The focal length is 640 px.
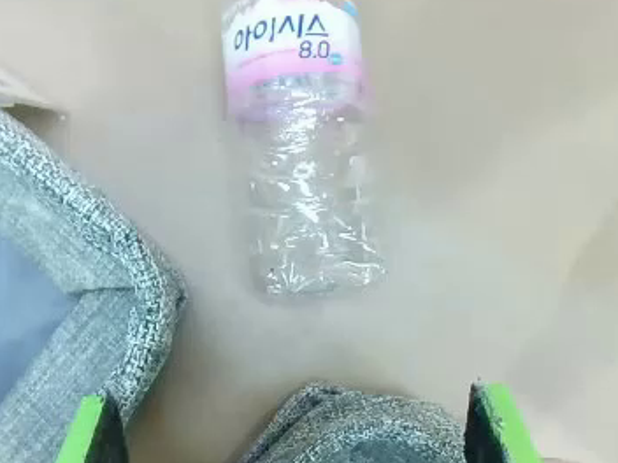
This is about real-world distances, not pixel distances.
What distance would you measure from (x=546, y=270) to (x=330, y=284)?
0.10 meters

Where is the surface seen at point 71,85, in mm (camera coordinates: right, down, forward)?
(-102, -64, 257)

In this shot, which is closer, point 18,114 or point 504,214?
point 18,114

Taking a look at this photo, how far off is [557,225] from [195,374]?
0.591ft

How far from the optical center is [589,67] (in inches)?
12.15

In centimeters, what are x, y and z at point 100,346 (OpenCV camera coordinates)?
(-7.5, 4.1, 21.8)

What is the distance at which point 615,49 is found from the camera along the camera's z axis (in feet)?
1.03

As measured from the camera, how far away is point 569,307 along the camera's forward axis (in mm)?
286

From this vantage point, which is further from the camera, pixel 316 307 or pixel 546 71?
pixel 546 71

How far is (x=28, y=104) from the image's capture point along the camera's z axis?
0.25m

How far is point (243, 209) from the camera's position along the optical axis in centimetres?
26.4

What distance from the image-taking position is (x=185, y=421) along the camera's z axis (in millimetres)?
247

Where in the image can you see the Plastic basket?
(34, 190)

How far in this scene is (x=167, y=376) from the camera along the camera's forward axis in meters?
0.25

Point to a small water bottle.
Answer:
[304, 95]

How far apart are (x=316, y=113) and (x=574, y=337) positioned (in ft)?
0.53

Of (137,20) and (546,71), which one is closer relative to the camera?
(137,20)

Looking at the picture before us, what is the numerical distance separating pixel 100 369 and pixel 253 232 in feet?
0.28

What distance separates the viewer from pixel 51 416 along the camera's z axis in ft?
0.69
